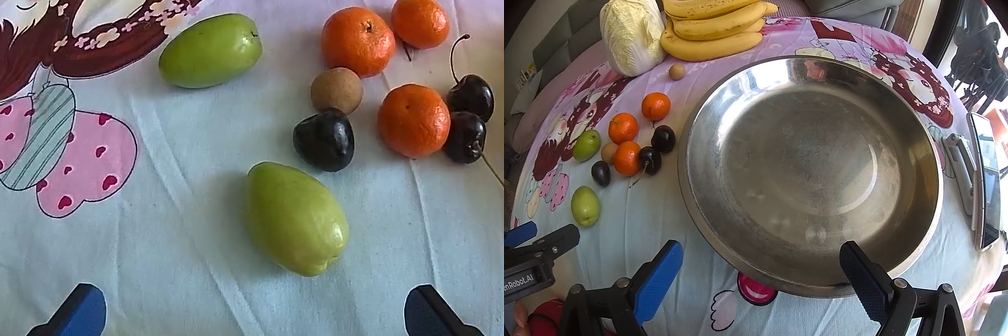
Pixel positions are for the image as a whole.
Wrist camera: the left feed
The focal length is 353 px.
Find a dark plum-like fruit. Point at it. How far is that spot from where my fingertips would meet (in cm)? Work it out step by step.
Where the fingertips would meet: at (252, 278), depth ≈ 13.1 cm
Dark plum-like fruit: at (325, 140), depth ≈ 15.6 cm
Forward = object depth − fingertip depth = 15.6 − 13.1 = 2.5 cm
Right of the fingertips ≈ 3.3 cm
Down from the fingertips ≈ -5.5 cm
Straight-line distance = √(forward² + right² + down²) = √(2.5² + 3.3² + (-5.5)²) = 6.9 cm
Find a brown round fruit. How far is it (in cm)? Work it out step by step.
Location: (336, 91)
Edges: (310, 87), (363, 94)
Size in the image = √((363 − 310)² + (94 − 87)²) = 53 px
Actual size ≈ 2.6 cm
Depth = focal length × actual size ÷ size in the image = 353 × 2.6 ÷ 53 = 17.3 cm
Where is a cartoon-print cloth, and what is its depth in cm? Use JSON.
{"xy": [198, 310], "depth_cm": 15.2}
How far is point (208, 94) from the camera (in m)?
0.186
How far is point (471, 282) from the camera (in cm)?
14.5
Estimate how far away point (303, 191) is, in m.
0.140
